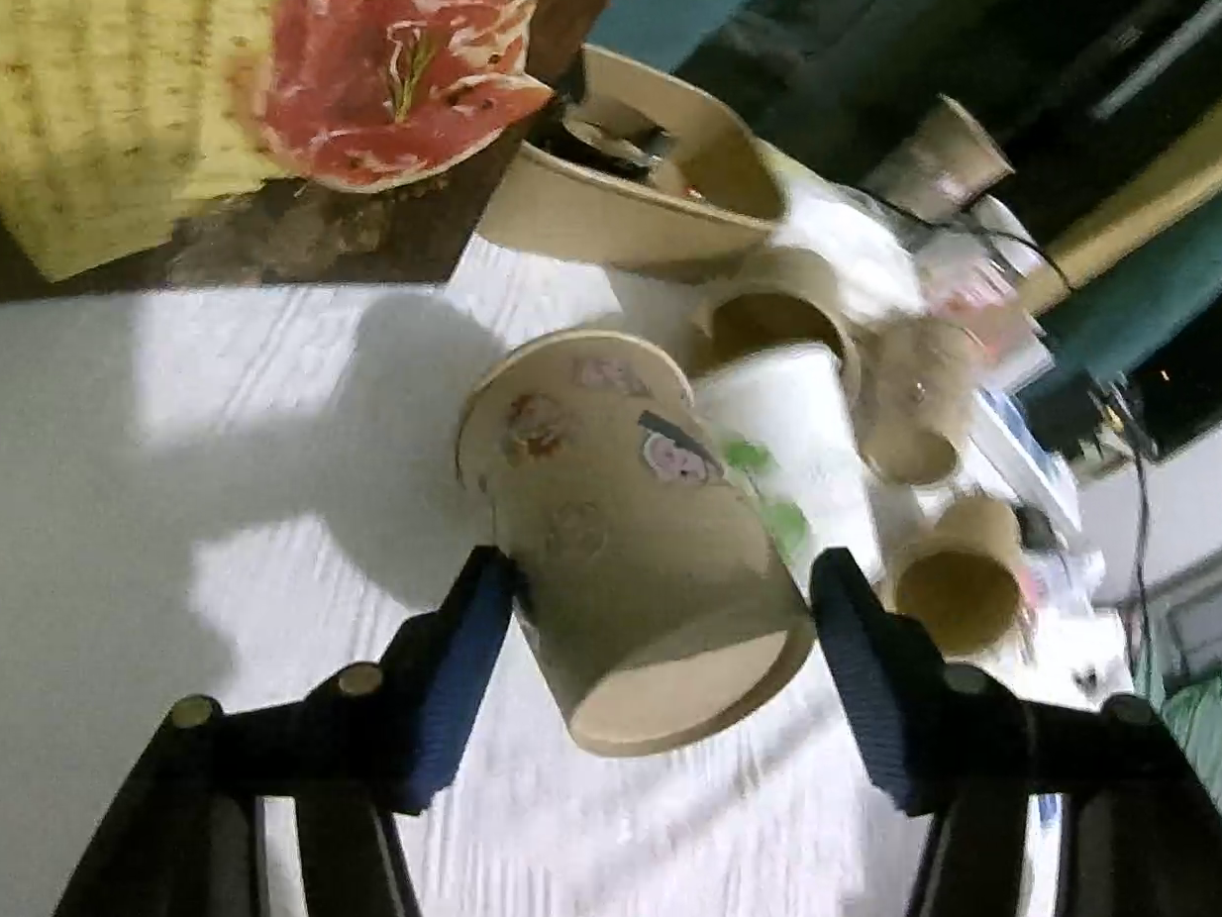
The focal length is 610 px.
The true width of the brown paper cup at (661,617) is 43 mm.
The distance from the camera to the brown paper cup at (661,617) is 94 mm.
